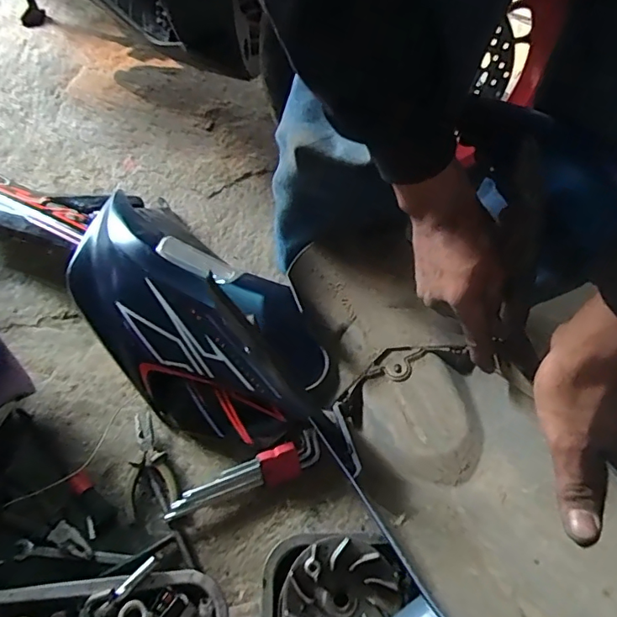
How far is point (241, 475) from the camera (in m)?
0.652
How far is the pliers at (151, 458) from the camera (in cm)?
67.7
